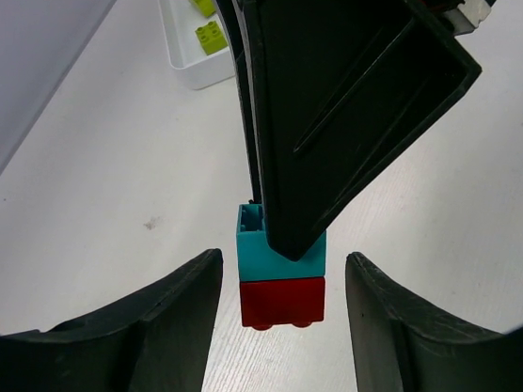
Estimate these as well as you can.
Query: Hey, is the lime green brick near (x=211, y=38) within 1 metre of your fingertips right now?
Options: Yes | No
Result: Yes
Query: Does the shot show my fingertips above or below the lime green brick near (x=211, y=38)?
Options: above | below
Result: below
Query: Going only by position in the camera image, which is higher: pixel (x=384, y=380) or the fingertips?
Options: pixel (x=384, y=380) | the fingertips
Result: the fingertips
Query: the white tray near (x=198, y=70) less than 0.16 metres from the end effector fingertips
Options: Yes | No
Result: No
